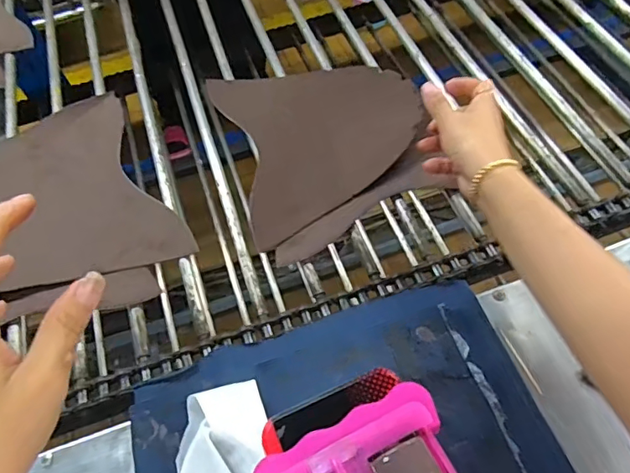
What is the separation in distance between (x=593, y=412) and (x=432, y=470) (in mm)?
205

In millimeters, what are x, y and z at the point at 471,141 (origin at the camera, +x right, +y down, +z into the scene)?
(135, -82, 441)

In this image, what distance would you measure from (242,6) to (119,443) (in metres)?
0.600

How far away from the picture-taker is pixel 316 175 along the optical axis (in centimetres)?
55.2

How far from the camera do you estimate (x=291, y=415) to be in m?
0.318

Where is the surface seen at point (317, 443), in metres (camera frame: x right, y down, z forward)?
(0.001, 0.112, 0.277)

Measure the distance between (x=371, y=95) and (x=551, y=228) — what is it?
0.990 ft

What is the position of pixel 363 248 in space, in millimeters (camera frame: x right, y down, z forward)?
(48, 12, 504)

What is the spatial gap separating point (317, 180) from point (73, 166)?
0.921ft

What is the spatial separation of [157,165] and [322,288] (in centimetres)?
24.4

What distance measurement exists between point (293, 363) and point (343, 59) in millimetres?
407

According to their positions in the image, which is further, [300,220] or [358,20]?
[358,20]

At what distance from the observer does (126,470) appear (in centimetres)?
40.0

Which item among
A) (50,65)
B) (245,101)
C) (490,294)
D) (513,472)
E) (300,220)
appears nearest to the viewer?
(513,472)

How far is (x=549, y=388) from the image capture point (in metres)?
0.409

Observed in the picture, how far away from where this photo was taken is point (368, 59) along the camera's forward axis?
0.653 m

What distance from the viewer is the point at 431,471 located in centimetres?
26.6

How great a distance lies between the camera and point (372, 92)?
1.998 ft

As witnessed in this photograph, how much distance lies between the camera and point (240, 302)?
42.1 centimetres

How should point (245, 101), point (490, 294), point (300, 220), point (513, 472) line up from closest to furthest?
point (513, 472)
point (490, 294)
point (300, 220)
point (245, 101)

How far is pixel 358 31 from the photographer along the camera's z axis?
0.698 metres

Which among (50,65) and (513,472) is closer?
(513,472)

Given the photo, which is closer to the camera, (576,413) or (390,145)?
(576,413)
